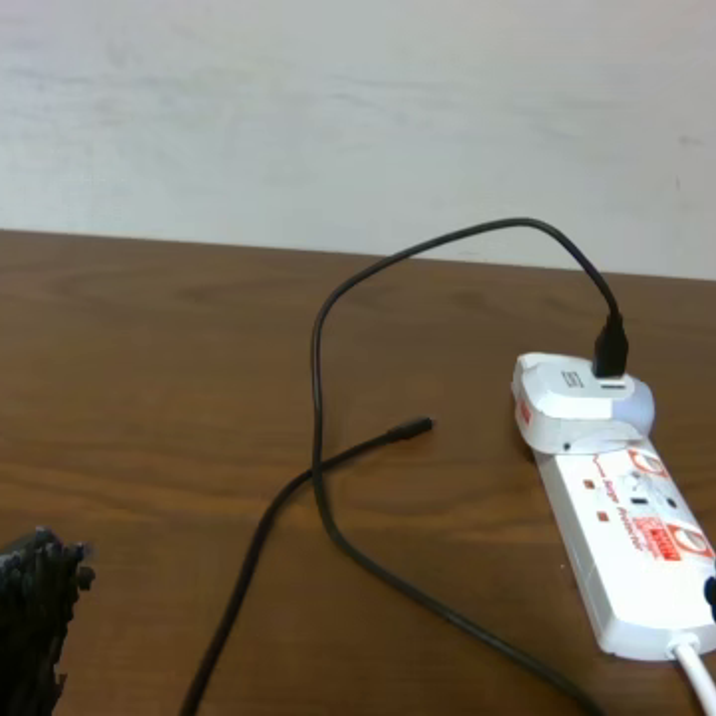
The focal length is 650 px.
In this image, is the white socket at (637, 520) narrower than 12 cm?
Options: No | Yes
Yes
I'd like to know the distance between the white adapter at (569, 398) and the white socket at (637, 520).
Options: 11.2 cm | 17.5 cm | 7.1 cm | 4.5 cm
7.1 cm
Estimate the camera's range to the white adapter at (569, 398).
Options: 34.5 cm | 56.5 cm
34.5 cm
